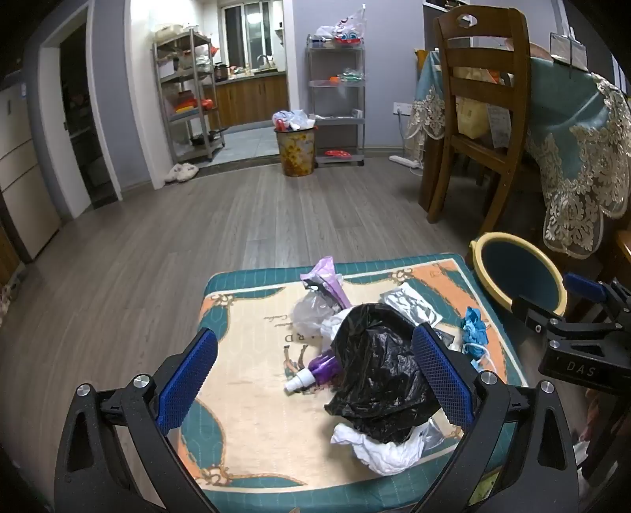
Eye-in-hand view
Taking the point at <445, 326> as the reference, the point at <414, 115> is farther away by 0.47 m.
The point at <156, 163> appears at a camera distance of 1.45 m.
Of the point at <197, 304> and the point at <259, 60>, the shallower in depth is the point at <197, 304>.
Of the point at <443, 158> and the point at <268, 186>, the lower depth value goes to the point at <443, 158>.
